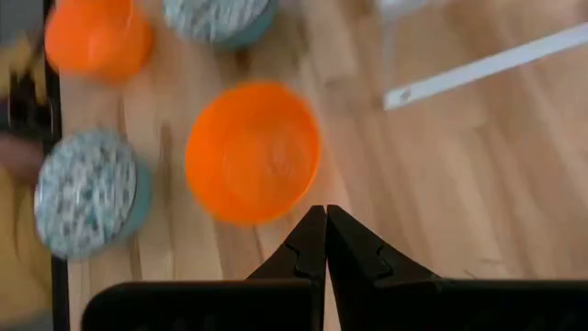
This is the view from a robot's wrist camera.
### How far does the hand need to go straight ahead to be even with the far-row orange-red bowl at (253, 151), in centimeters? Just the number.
18.2

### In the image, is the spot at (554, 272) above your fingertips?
no

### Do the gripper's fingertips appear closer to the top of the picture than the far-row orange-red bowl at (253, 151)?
no

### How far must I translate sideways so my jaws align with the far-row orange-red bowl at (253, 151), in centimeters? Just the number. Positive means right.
-5.5

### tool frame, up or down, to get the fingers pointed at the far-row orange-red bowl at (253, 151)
down

